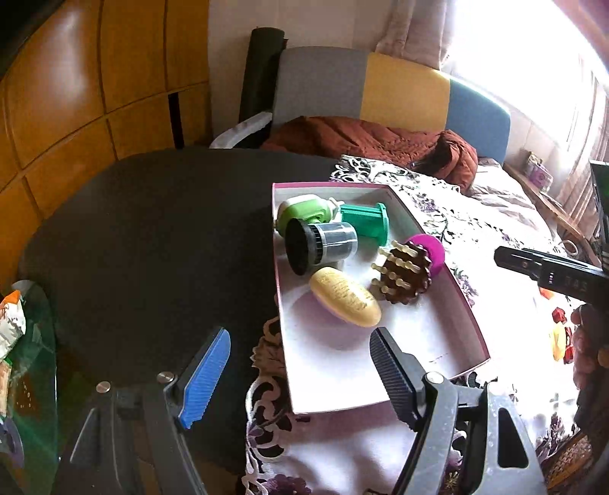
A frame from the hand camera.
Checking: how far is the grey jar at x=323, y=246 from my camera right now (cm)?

22.7 cm.

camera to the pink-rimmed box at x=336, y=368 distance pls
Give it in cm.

Maybe 18.5 cm.

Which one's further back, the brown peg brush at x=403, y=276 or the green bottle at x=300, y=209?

The green bottle is the more distant one.

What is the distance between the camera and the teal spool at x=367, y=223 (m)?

It's roughly 0.280 m from the lens.

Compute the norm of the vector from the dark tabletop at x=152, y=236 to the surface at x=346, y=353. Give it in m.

Close to 0.293 m.

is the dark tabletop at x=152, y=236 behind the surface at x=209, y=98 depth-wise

no

